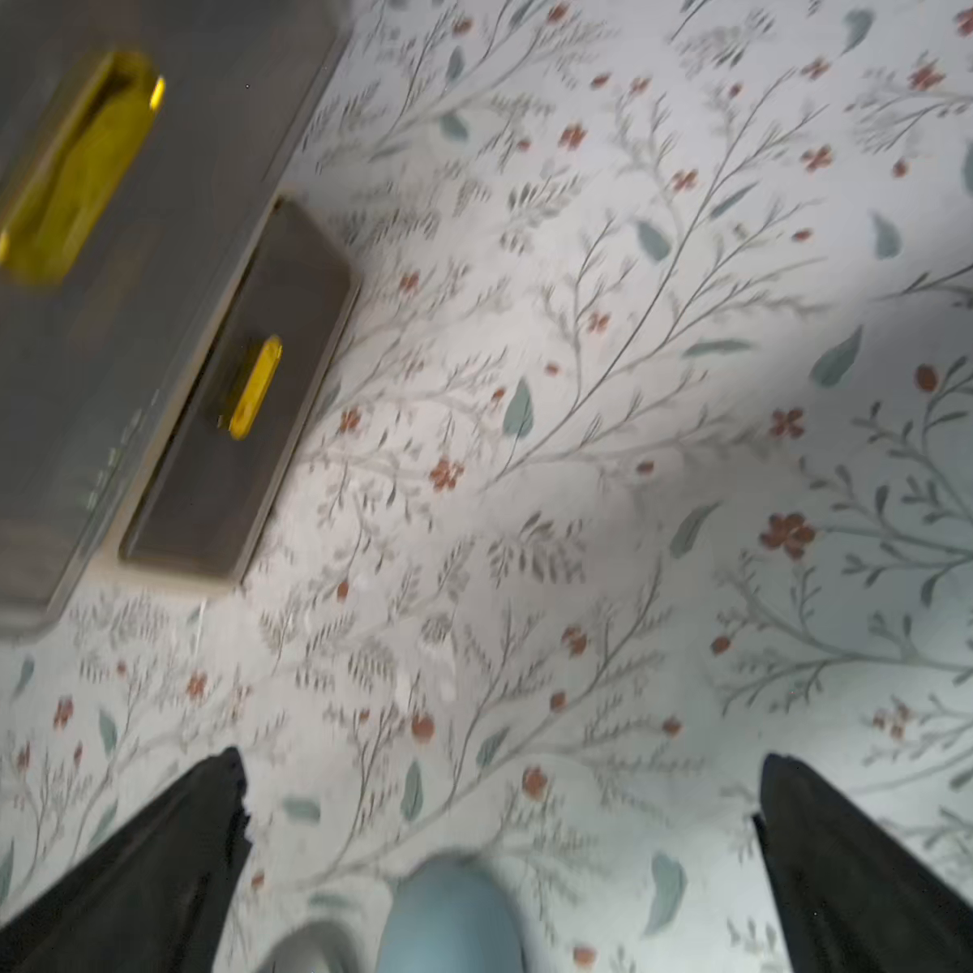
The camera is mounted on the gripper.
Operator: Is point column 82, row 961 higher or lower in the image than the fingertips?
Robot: lower
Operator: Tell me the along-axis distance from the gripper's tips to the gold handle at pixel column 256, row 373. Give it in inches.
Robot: 8.2
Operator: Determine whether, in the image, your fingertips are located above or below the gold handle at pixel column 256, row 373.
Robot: below
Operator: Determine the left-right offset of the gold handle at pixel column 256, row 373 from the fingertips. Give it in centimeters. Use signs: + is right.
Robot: -13.0
